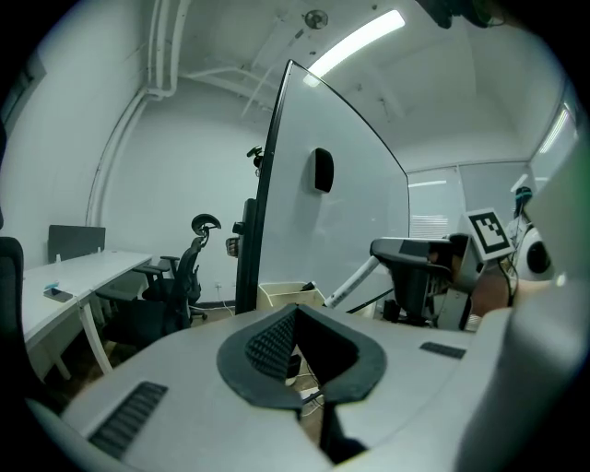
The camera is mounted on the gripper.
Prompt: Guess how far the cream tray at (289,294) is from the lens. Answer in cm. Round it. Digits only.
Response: 25

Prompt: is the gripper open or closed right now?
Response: Looks open

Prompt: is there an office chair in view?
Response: Yes, there is.

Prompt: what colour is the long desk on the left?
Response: The desk on the left is white.

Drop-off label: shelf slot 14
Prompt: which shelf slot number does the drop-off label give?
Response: The label gives shelf slot 14.

